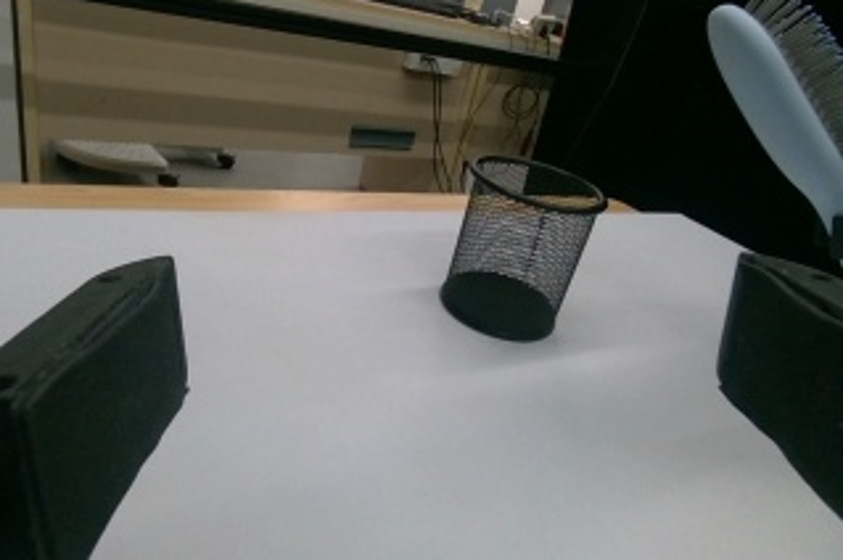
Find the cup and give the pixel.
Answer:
(519, 246)
